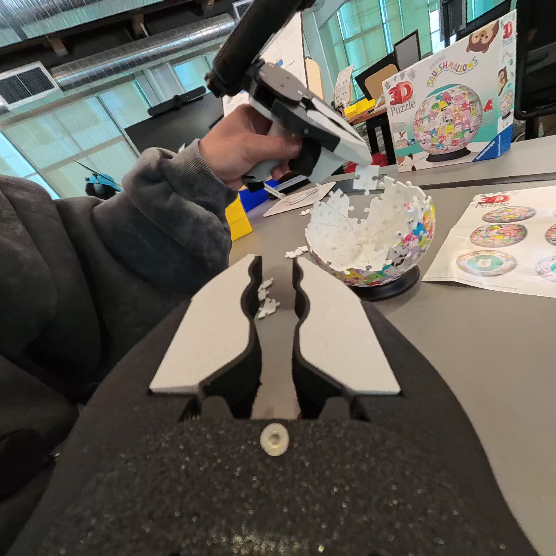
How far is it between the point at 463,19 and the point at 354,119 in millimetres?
1380

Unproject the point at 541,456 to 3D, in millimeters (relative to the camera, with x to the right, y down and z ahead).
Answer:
(138, 93, 122)

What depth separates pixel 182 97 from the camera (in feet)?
10.99

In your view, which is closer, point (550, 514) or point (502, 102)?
point (550, 514)

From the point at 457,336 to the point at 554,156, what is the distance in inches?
14.76

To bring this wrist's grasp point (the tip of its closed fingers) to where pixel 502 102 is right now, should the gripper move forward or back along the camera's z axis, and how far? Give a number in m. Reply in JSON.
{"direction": "forward", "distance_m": 0.234}

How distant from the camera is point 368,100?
261.5cm

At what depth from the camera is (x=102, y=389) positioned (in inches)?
2.43

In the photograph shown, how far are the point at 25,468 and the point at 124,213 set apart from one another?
24.7 cm

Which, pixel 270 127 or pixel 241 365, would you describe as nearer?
pixel 241 365

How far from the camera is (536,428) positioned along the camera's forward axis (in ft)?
0.43

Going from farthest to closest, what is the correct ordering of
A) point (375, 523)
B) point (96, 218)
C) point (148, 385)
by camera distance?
point (96, 218) → point (148, 385) → point (375, 523)

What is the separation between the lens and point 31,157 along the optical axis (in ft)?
12.63

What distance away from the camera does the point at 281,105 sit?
0.681 ft

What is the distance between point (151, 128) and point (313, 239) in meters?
4.20

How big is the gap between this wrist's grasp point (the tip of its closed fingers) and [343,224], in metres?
0.21

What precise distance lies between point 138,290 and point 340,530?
338 millimetres

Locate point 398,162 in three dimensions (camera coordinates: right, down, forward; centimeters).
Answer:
(28.9, -27.7, 55.9)

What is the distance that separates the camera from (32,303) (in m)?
0.23

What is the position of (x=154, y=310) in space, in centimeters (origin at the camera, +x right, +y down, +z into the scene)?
(-16.9, 4.4, 31.9)

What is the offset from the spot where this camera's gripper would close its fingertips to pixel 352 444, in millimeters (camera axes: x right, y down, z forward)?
(16, 45, -94)

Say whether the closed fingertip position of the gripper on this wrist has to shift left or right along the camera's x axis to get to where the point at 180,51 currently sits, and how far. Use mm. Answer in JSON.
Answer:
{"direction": "left", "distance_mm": 1611}

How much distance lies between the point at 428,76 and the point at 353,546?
61.8 cm

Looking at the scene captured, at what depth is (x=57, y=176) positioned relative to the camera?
13.287 ft

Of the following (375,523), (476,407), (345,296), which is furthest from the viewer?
(476,407)

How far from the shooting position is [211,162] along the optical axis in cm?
26.7
